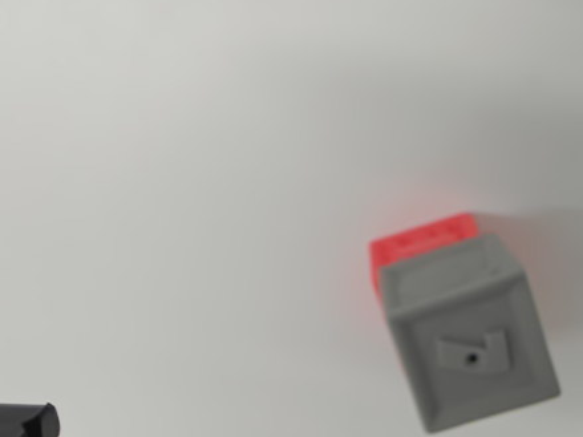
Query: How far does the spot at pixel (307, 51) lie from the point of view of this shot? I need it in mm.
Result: 327 mm
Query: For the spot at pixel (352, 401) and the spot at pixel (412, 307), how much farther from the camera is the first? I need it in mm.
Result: 129 mm
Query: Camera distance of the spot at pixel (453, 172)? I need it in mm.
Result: 336 mm
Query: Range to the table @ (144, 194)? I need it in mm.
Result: 353 mm
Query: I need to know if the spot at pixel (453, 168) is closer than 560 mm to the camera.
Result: yes
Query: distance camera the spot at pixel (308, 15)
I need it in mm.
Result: 323 mm
